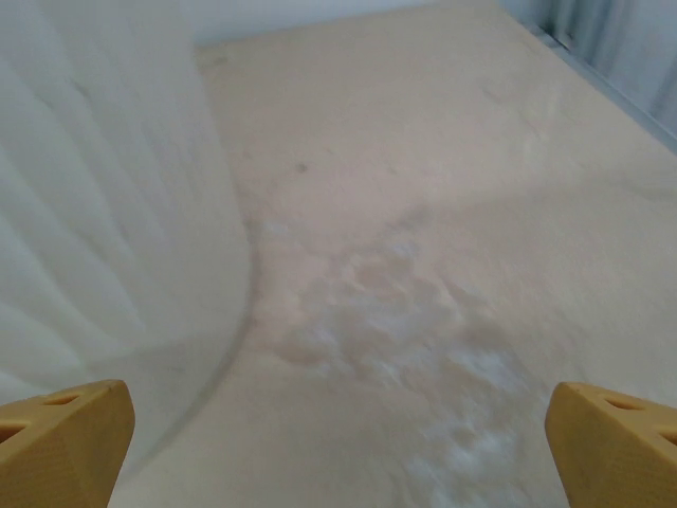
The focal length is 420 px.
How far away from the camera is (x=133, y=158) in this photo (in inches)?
4.36

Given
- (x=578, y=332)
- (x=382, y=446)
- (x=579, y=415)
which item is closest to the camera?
(x=579, y=415)

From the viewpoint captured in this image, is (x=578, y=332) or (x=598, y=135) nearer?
(x=578, y=332)

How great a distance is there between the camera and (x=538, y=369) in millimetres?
170

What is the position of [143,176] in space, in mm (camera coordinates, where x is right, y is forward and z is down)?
(-54, 116, -21)

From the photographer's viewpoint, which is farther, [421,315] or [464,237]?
[464,237]

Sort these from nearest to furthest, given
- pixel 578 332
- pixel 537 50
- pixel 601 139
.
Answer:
1. pixel 578 332
2. pixel 601 139
3. pixel 537 50

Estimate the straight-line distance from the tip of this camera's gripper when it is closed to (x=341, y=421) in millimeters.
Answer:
79

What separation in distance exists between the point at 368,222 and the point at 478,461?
0.131 meters

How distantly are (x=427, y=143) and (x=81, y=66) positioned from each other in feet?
0.741

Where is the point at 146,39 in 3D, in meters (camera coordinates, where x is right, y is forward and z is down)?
(-0.051, 0.111, -0.057)

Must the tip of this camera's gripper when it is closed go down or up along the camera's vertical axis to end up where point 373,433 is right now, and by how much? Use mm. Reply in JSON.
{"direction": "down", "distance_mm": 37}

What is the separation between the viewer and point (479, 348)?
179 millimetres

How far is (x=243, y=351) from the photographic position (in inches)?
7.56

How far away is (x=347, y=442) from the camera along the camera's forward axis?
0.526 feet

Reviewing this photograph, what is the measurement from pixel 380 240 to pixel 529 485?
0.128 metres

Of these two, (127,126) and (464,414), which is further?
(464,414)

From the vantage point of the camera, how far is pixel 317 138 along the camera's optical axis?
30.0 centimetres

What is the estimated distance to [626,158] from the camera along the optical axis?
0.247m

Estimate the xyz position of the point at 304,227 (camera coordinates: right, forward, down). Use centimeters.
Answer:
(-1.8, 24.1, -1.4)

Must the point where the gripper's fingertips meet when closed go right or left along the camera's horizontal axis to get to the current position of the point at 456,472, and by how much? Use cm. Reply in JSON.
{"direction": "right", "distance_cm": 4.3}

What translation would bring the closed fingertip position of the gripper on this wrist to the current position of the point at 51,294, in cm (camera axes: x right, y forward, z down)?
(-7.0, 0.6, -2.3)

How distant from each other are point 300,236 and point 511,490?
154mm

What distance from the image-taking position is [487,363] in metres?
0.174

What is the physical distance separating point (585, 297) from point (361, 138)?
0.572 ft

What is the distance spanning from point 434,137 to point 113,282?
0.751 feet

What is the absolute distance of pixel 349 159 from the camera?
0.278 m
